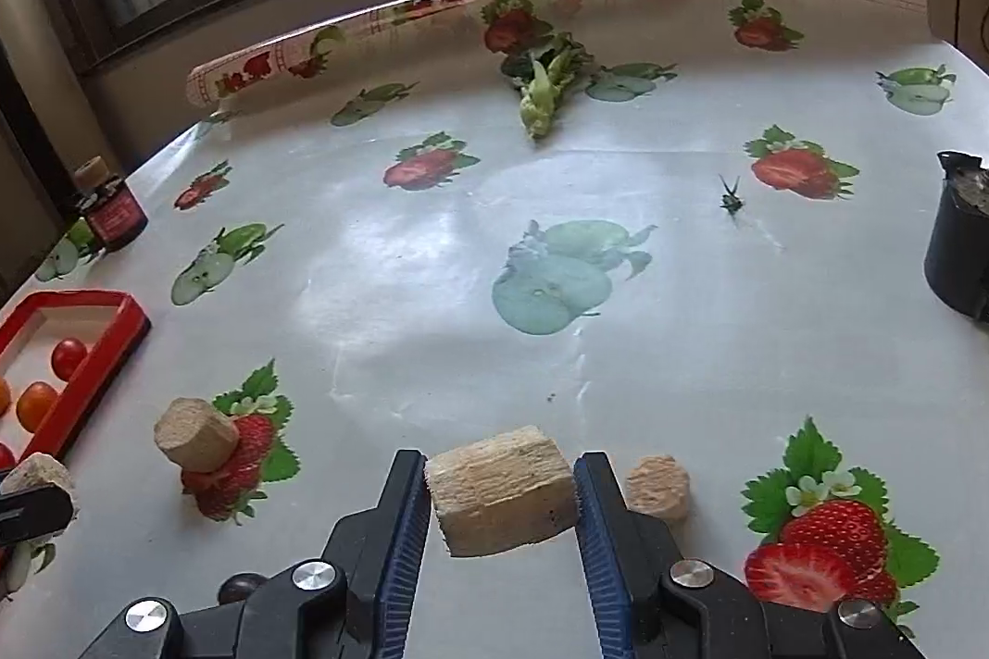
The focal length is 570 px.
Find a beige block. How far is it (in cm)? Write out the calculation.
Pixel: (506, 491)
Endpoints: (437, 513), (570, 472)
Span in the image = √((570 − 437)² + (513 − 472)²) = 139 px
Physical span ≈ 2.7 cm
Distance from the camera = focal length × physical span / span in the image = 570 × 2.7 / 139 = 11.1 cm
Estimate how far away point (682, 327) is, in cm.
25.4
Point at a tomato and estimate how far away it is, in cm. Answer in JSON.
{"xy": [68, 354], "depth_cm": 31.9}
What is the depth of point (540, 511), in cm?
10.9
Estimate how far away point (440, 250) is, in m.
0.337
